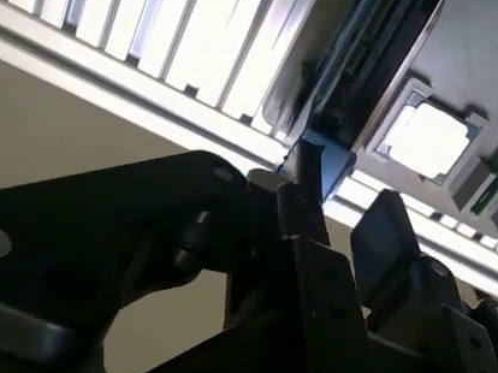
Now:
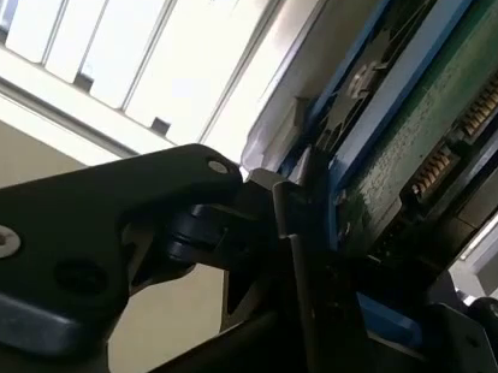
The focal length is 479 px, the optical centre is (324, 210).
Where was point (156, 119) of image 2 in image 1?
[188, 85]
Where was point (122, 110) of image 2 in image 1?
[161, 79]
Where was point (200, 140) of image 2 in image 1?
[223, 100]
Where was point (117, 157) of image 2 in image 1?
[158, 118]
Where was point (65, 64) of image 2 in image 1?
[116, 46]
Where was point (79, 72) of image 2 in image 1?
[127, 52]
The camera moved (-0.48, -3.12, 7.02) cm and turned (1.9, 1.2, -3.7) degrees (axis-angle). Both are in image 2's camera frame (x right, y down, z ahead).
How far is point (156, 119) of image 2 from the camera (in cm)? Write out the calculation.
Same point in image 1: (188, 85)
Lens distortion: small
Corrected for the turn = (188, 85) rotated by (-1.9, -1.2, 3.7) degrees = (186, 92)
Shift in x = 186 − 156 = 30 px
Pixels from centre = 186 − 324 = -138 px
Depth = (focal length × move right − pixels from centre × move ahead) / shift = (479 × (-0.48) − (-138) × 7.02) / 30 = (-229.92 − (-968.76)) / 30 = 738.84 / 30 = 24.6 cm
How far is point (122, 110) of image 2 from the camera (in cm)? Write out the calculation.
Same point in image 1: (161, 79)
Lens distortion: small
Corrected for the turn = (161, 79) rotated by (-1.9, -1.2, 3.7) degrees = (160, 85)
Shift in x = 160 − 122 = 38 px
Pixels from centre = 160 − 324 = -164 px
Depth = (focal length × move right − pixels from centre × move ahead) / shift = (479 × (-0.48) − (-164) × 7.02) / 38 = (-229.92 − (-1151.28)) / 38 = 921.36 / 38 = 24.2 cm
